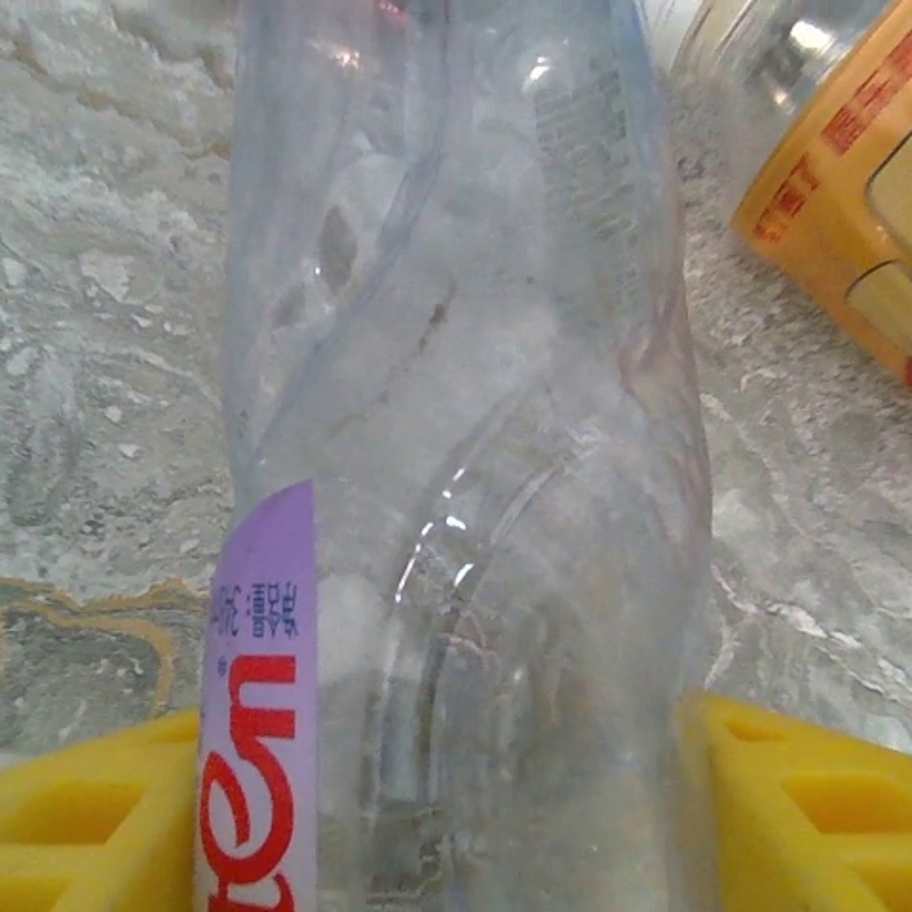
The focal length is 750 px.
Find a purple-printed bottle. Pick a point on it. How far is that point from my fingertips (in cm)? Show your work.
Where the fingertips would meet: at (462, 737), depth ≈ 9.3 cm
Purple-printed bottle: at (456, 350), depth ≈ 12.9 cm
Ahead = object depth − fingertip depth = 12.9 − 9.3 = 3.6 cm
Right of the fingertips ≈ 0.0 cm
Down from the fingertips ≈ -5.3 cm
Straight-line distance = √(ahead² + right² + down²) = √(3.6² + 0.0² + (-5.3)²) = 6.4 cm
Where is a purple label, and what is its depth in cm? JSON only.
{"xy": [255, 840], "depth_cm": 5.6}
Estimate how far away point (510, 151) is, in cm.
14.0
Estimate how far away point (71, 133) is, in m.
0.135
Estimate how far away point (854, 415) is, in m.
0.138
